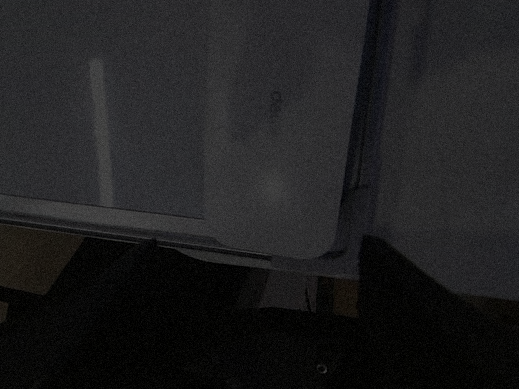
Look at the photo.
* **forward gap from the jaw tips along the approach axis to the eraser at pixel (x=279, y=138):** 2.3 in.
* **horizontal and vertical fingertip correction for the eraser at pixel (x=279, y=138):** Right by 0.4 in and up by 0.8 in.
